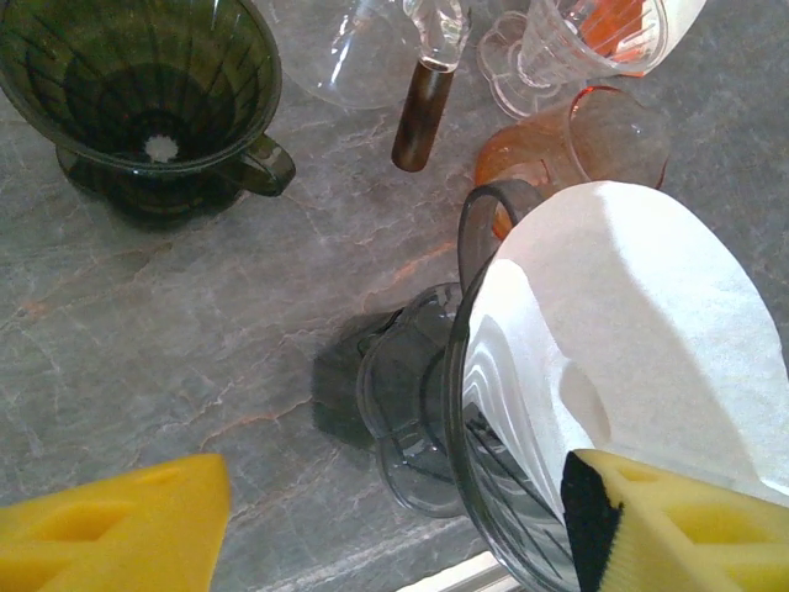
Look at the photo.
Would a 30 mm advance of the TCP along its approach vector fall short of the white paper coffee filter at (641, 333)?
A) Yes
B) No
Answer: A
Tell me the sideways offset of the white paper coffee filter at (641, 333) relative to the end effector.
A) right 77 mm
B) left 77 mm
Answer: A
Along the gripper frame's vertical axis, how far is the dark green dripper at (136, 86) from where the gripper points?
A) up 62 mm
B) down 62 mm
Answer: A
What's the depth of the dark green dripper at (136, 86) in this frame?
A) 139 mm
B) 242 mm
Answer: B
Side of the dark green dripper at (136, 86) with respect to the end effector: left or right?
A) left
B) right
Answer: A
